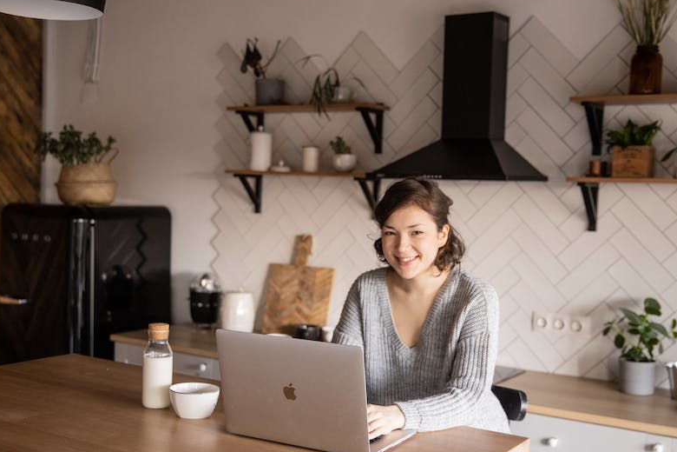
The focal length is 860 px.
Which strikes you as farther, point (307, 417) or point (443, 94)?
point (443, 94)

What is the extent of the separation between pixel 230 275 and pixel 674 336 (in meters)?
2.18

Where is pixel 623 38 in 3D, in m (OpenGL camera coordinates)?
(1.08, 0.71, -3.31)

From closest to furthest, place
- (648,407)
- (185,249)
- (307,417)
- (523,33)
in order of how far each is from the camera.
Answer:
(307,417) < (648,407) < (523,33) < (185,249)

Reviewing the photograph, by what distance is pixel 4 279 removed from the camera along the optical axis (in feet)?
14.3

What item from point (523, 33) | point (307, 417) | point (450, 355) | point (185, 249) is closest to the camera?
point (307, 417)

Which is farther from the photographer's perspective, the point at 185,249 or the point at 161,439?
the point at 185,249

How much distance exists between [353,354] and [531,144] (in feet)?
6.46

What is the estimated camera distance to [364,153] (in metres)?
3.93

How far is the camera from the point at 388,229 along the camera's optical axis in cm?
254

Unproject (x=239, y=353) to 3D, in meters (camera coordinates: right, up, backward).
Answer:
(-0.23, -0.29, -1.96)

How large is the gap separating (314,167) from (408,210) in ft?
4.94

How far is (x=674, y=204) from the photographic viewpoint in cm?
324

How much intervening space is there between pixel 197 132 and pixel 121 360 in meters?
1.25

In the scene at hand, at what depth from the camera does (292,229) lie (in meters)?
4.18

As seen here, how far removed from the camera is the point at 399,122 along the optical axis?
3.83m

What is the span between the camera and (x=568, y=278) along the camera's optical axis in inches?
136

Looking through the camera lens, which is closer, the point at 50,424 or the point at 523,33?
the point at 50,424

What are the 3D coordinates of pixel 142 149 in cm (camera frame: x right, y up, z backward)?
(-108, 42, -470)

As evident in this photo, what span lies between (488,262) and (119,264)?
1.82 metres

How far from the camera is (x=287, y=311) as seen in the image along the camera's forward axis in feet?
13.5

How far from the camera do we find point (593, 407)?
2.96 meters

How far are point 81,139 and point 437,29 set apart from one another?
2.12 metres
